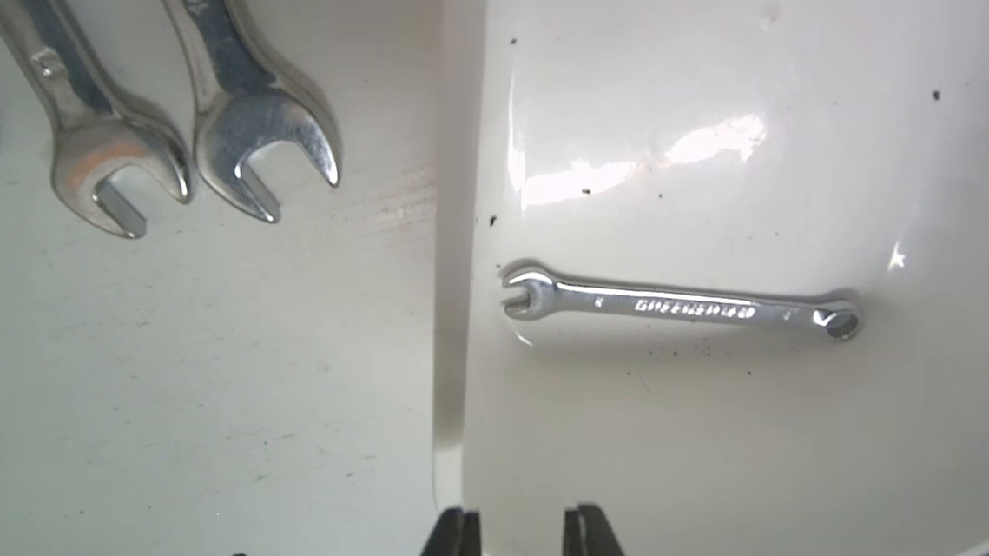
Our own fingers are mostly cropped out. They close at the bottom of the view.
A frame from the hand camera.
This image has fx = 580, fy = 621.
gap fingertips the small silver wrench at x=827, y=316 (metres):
0.132
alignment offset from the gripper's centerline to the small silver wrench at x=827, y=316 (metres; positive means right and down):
(0.095, 0.026)
